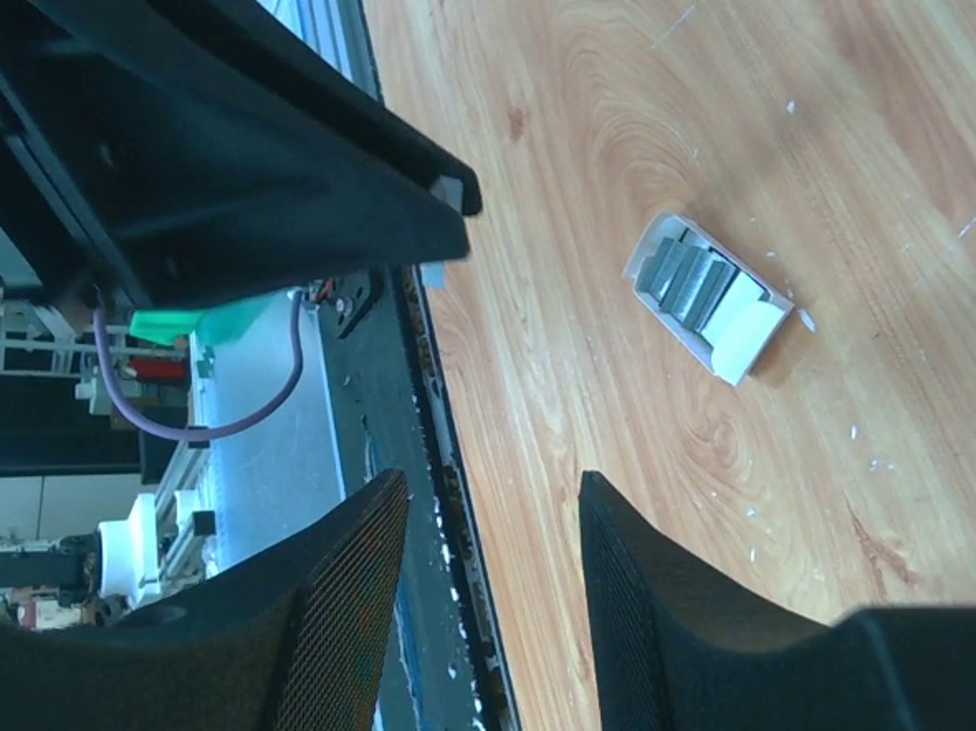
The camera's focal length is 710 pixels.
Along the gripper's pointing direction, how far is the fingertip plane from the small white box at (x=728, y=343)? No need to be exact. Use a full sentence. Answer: Looking down the gripper's axis, the fingertips are behind the small white box at (x=728, y=343) by 8 centimeters.
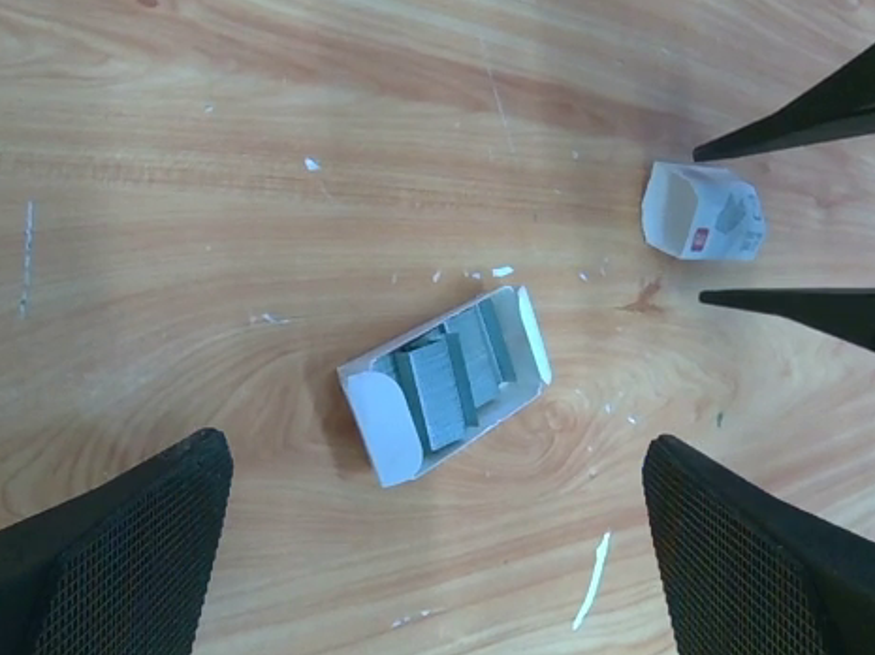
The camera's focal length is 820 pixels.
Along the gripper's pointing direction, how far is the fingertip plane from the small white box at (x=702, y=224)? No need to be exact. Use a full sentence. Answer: Looking down the gripper's axis, the fingertips are behind the small white box at (x=702, y=224) by 14 centimeters.
